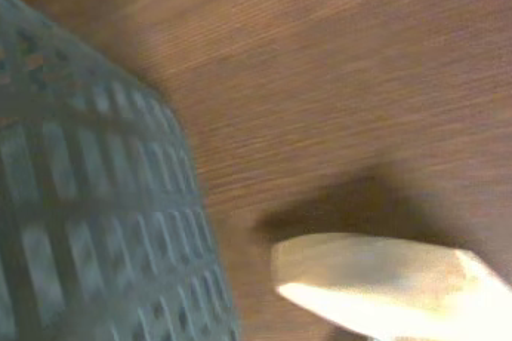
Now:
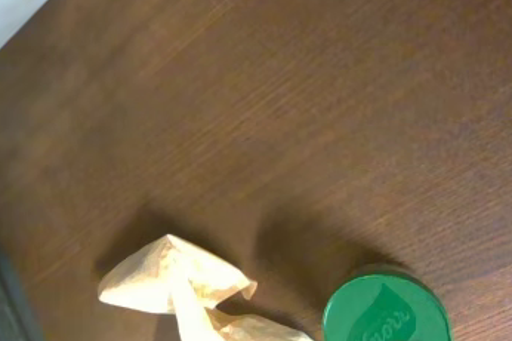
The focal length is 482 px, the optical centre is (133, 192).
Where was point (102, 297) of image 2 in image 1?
[286, 287]
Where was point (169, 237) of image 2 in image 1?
[459, 257]
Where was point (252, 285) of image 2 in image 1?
out of view
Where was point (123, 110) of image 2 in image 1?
[389, 8]
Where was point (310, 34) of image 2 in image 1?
out of view
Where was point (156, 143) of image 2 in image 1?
[431, 78]
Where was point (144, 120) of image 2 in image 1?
[422, 36]
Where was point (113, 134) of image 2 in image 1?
[356, 41]
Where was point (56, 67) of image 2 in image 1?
out of view
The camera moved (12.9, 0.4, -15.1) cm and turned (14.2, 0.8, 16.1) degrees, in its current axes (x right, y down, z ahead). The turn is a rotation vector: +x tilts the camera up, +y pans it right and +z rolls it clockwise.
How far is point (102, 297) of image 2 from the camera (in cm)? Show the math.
In image 1: (286, 287)
Lens distortion: small
Without the rotation = (286, 287) rotated by (-14.2, -0.8, -16.1) degrees = (328, 367)
Disparity in x = 328 - 102 = 226 px
Pixels from centre = 328 - 133 = 195 px
Depth = (focal length * move right - pixels from centre * move ahead) / disparity = (482 * 12.9 - 195 * (-15.1)) / 226 = (6217.8 - (-2944.5)) / 226 = 9162.3 / 226 = 40.5 cm
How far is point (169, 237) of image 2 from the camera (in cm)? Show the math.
In image 1: (459, 257)
Lens distortion: small
Without the rotation = (459, 257) rotated by (-14.2, -0.8, -16.1) degrees = (485, 284)
Disparity in x = 485 - 169 = 316 px
Pixels from centre = 485 - 133 = 352 px
Depth = (focal length * move right - pixels from centre * move ahead) / disparity = (482 * 12.9 - 352 * (-15.1)) / 316 = (6217.8 - (-5315.2)) / 316 = 11533 / 316 = 36.5 cm
